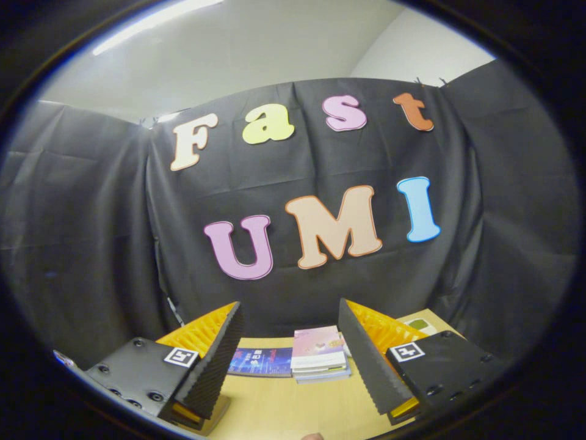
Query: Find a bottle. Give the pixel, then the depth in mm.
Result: no bottle in this image
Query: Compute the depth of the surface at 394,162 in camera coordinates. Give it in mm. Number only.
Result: 760
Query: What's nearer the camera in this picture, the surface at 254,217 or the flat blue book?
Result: flat blue book
